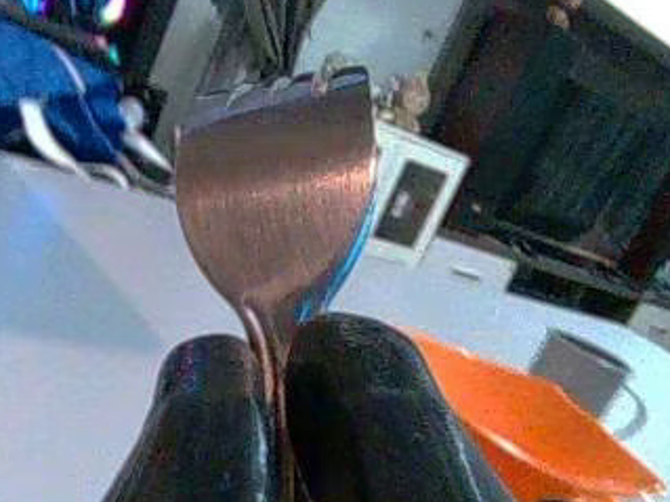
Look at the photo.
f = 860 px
The depth of point (295, 404) is 10 centimetres.
In the depth comparison of the fork at (278, 200) and point (145, 461), the closer one is point (145, 461).
Point (53, 74) has a depth from the camera of 95 centimetres.
A string stretched from point (198, 492) to the fork at (278, 200) would measure 6 centimetres.
